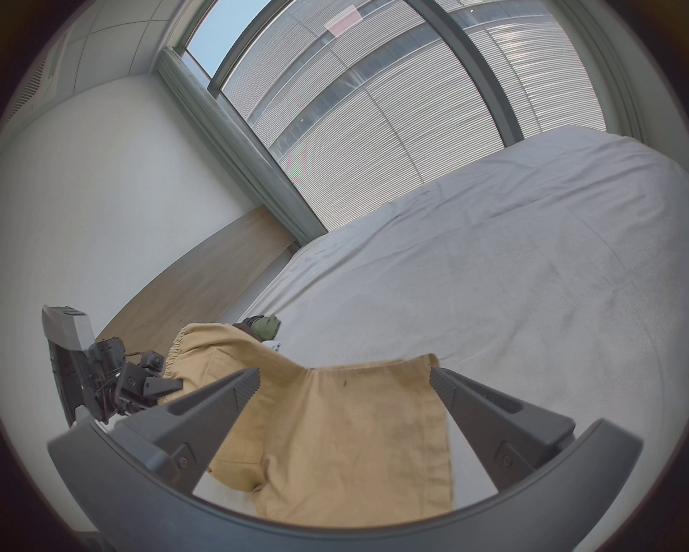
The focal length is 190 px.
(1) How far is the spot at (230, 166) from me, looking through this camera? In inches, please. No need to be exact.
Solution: 47 in
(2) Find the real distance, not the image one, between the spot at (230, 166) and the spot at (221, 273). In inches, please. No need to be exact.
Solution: 34 in
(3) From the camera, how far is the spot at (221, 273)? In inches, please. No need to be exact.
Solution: 38 in
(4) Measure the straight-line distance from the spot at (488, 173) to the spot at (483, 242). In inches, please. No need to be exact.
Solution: 18 in
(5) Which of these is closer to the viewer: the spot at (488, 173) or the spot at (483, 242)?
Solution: the spot at (483, 242)
